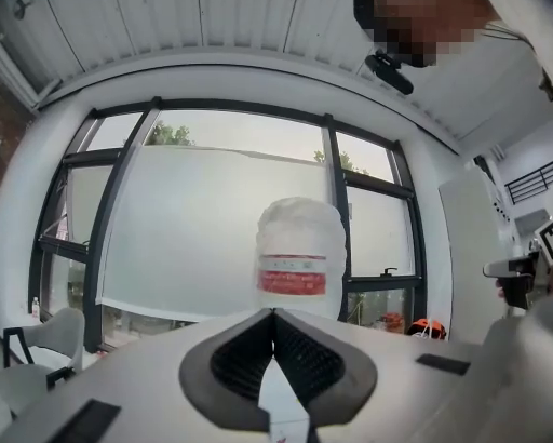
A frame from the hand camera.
| point [139, 130] camera range | 1017 mm. |
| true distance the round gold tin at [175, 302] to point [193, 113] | Not in this picture. |
